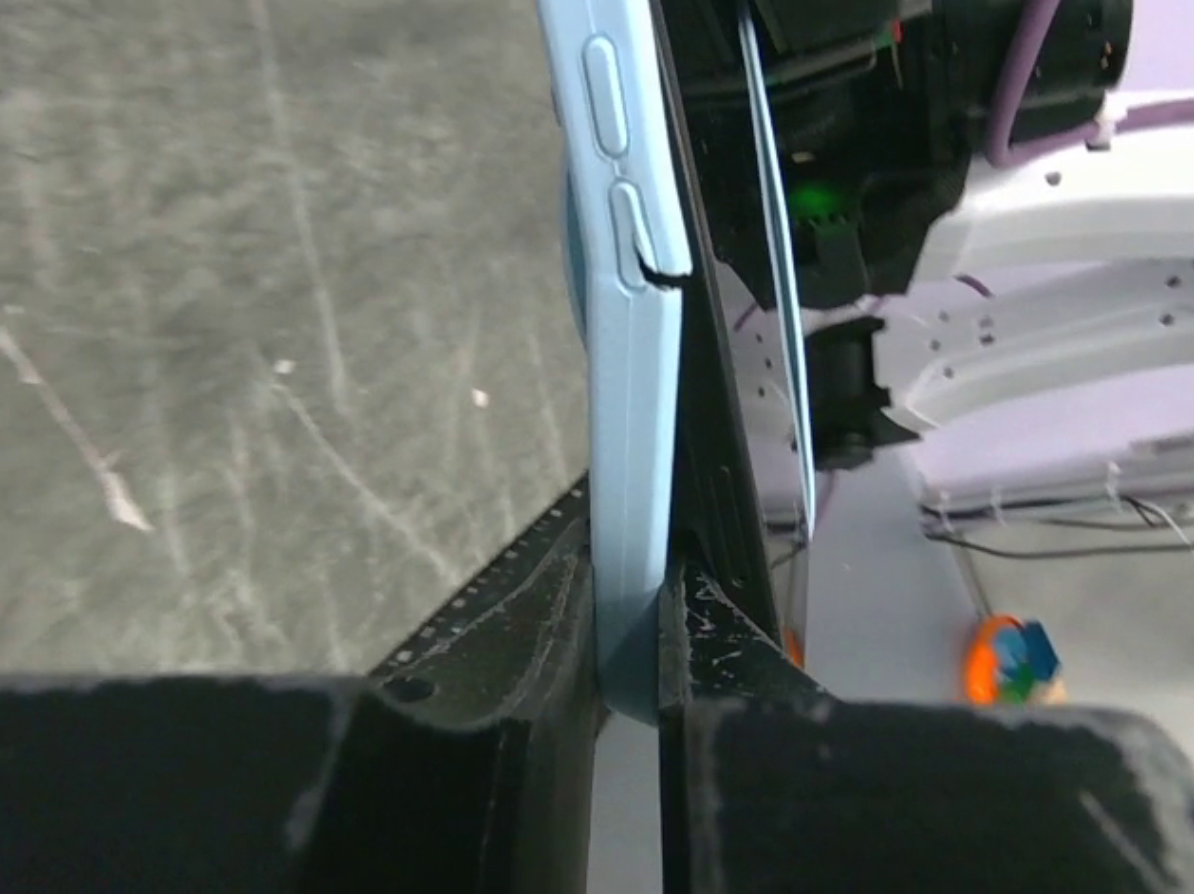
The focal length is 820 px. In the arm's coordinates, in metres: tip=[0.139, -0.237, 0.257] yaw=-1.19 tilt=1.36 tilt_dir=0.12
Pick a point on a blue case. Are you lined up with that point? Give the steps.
Blue case: pixel (627, 363)
Spot straight below the gripper: (139, 634)
Gap right in the picture: about -0.045 m (measured parallel to the ground, though from here the point appears right of the landing spot)
Gap up in the picture: about 0.007 m
Picture right, in the arm's axes = (cos(yaw), sin(yaw)) = (cos(-1.19), sin(-1.19)) = (0.372, -0.928)
Picture up, in the arm's axes = (-sin(yaw), cos(yaw)) = (0.928, 0.372)
Move = gap right * picture right + gap up * picture up = -0.045 * (0.372, -0.928) + 0.007 * (0.928, 0.372) = (-0.010, 0.044) m
New position = tip + move = (0.139, -0.237) + (-0.010, 0.044) = (0.129, -0.193) m
Distance to move = sqrt((-0.010)^2 + 0.044^2) = 0.045 m
Lined up (within 0.02 m)? 0.045 >= 0.02, so no
